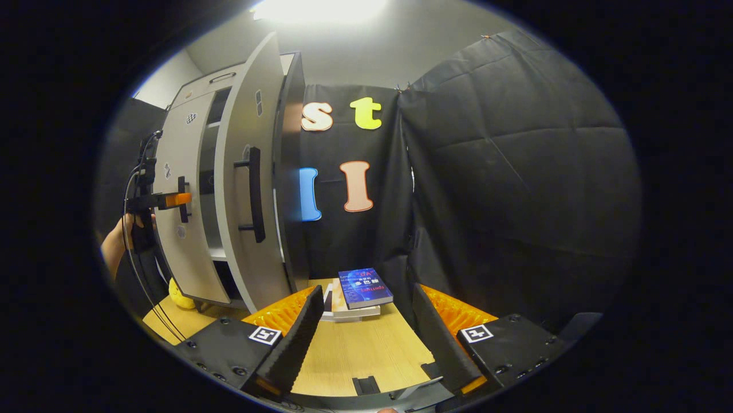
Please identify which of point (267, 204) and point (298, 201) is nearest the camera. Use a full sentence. Measured from the camera, the closer of point (267, 204) and point (298, 201) is point (267, 204).
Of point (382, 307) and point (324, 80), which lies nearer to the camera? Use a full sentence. For point (382, 307) versus point (324, 80), closer to the camera is point (382, 307).
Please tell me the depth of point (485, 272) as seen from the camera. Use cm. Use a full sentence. Measured from the camera, point (485, 272) is 60.4 cm away.
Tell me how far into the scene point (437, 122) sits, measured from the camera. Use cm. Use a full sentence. The depth of point (437, 122) is 72.7 cm.
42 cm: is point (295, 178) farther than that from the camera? Yes.
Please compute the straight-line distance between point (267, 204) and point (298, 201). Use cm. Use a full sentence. The vector from point (267, 204) to point (298, 201) has a length of 32.8 cm.
